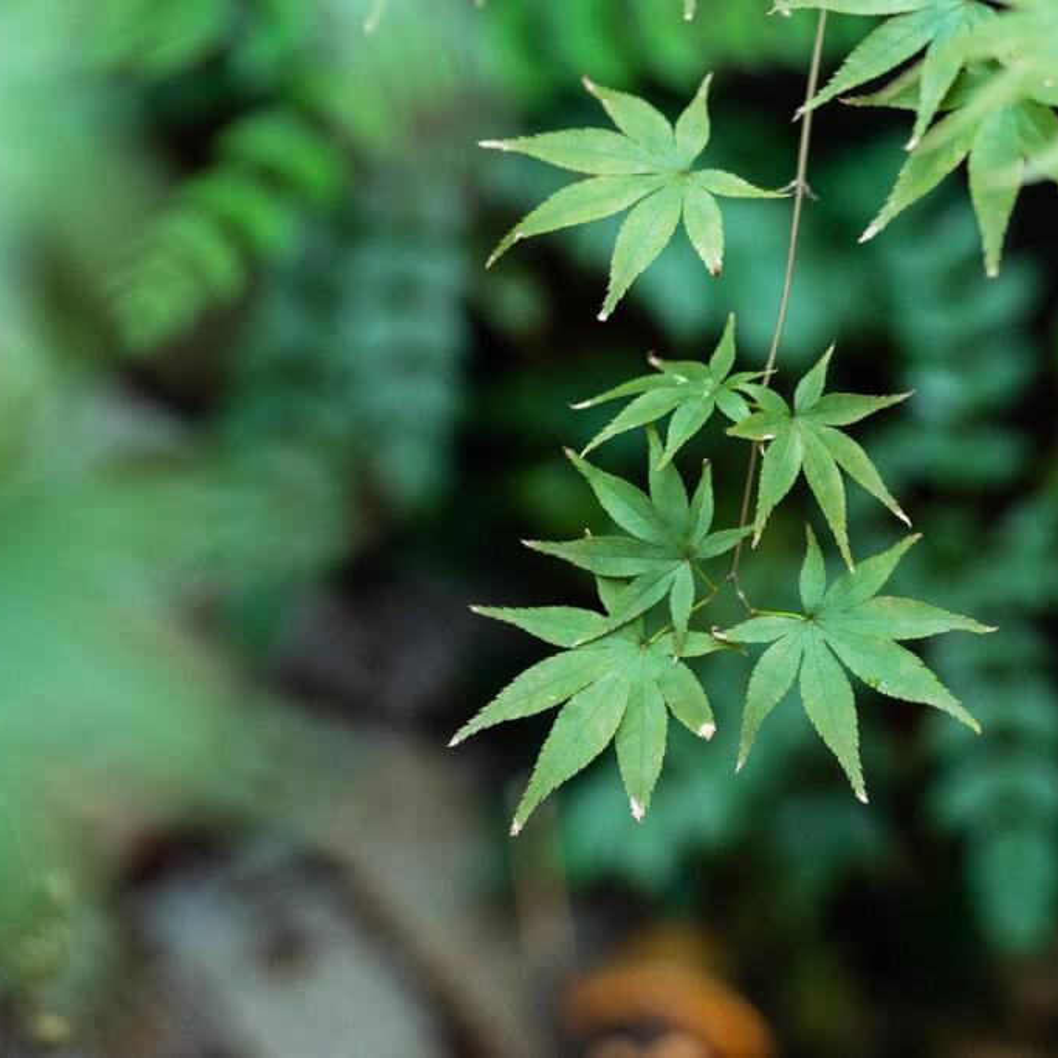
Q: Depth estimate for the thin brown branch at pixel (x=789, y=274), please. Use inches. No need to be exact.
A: 15 in from the camera.
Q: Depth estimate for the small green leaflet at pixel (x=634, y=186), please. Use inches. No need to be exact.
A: 15 in from the camera.
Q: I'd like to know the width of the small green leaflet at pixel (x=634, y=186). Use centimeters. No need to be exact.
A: Probably around 5 cm.
